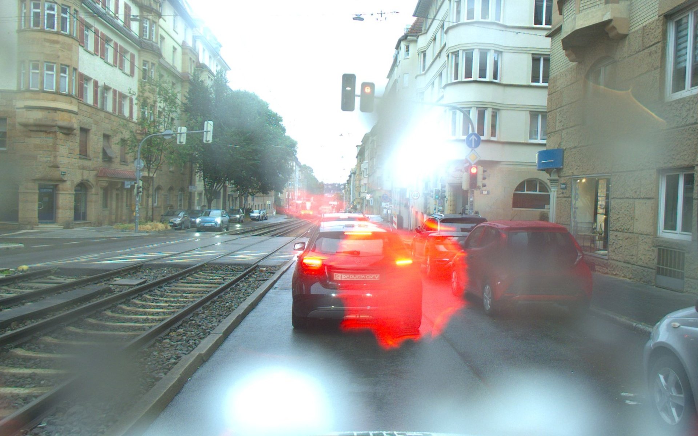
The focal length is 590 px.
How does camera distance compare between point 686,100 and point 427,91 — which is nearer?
point 686,100

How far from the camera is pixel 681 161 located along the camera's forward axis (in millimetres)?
11922

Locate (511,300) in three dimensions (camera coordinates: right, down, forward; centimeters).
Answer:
(246, 129, 924)

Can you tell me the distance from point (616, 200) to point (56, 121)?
30.6 metres

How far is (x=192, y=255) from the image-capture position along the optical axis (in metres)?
19.0

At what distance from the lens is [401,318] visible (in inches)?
298

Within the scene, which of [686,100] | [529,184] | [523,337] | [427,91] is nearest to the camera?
[523,337]

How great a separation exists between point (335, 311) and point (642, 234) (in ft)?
29.5

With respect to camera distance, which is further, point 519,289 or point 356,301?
point 519,289

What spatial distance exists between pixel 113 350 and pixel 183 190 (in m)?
57.7

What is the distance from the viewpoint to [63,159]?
3446 centimetres

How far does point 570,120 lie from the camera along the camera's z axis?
17.7 metres

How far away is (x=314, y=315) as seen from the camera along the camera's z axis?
24.7 ft

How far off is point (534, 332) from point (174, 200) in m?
54.5

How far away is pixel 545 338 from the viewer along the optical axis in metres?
8.91

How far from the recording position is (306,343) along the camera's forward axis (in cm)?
746

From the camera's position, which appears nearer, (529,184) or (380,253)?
(380,253)

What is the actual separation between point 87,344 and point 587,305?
723 centimetres

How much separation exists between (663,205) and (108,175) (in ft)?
117

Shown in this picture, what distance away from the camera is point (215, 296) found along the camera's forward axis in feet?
36.2

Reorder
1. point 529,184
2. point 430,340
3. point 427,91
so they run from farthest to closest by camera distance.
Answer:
point 427,91, point 529,184, point 430,340

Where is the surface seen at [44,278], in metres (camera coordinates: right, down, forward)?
(-7.12, 1.39, 13.47)

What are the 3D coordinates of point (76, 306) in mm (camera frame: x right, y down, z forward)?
(-4583, 1439, 9667)
